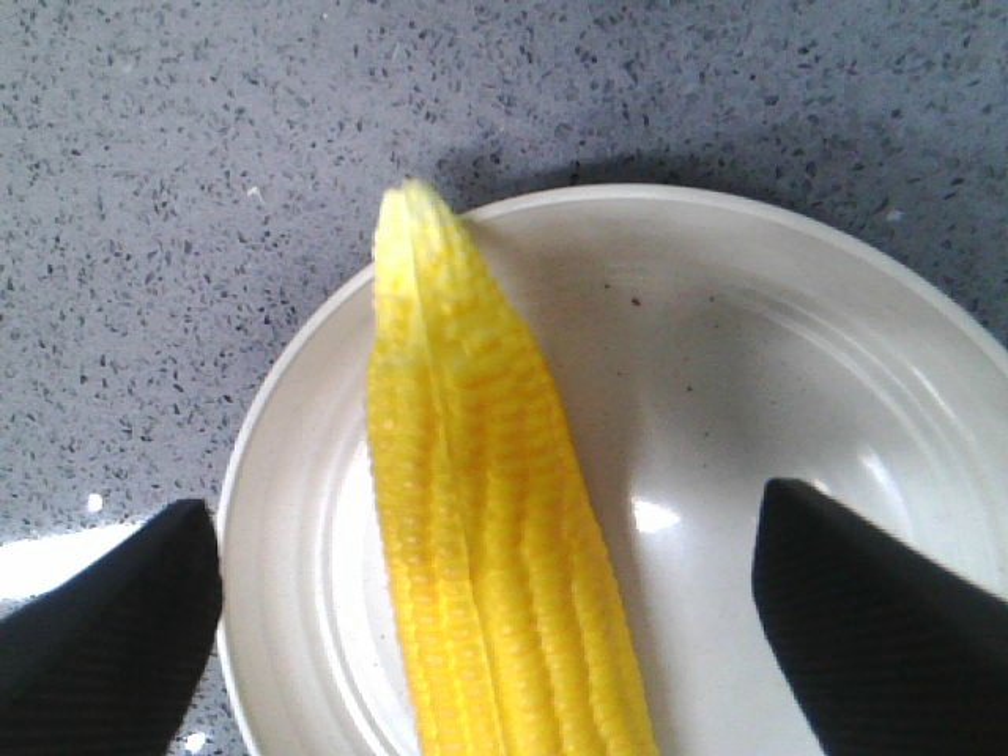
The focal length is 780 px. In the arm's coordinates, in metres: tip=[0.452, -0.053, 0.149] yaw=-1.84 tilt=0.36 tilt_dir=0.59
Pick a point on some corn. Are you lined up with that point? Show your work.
Corn: pixel (520, 657)
Going straight down, the gripper lands at: (530, 475)
Gap right in the image: about 0.000 m
Gap up in the image: about -0.036 m
Image right, in the arm's axes = (cos(yaw), sin(yaw)) = (cos(-1.84), sin(-1.84)) = (-0.266, -0.964)
Image up, in the arm's axes = (-sin(yaw), cos(yaw)) = (0.964, -0.266)
Move = gap right * image right + gap up * image up = 0.000 * (-0.266, -0.964) + (-0.036) * (0.964, -0.266) = (-0.035, 0.010) m
Target = tip + move = (0.452, -0.053) + (-0.035, 0.010) = (0.417, -0.043) m
Length of the move = sqrt((-0.035)^2 + 0.010^2) = 0.036 m
Lined up (within 0.02 m)? 0.036 >= 0.02, so no
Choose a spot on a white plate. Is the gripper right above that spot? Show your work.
White plate: pixel (733, 345)
Going straight down, the gripper lands at: (530, 475)
Gap right in the image: about 0.039 m
Gap up in the image: about 0.022 m
Image right, in the arm's axes = (cos(yaw), sin(yaw)) = (cos(-1.84), sin(-1.84)) = (-0.266, -0.964)
Image up, in the arm's axes = (-sin(yaw), cos(yaw)) = (0.964, -0.266)
Move = gap right * image right + gap up * image up = 0.039 * (-0.266, -0.964) + 0.022 * (0.964, -0.266) = (0.011, -0.043) m
Target = tip + move = (0.452, -0.053) + (0.011, -0.043) = (0.463, -0.096) m
Length of the move = sqrt(0.011^2 + (-0.043)^2) = 0.044 m
Lined up (within 0.02 m)? 0.044 >= 0.02, so no
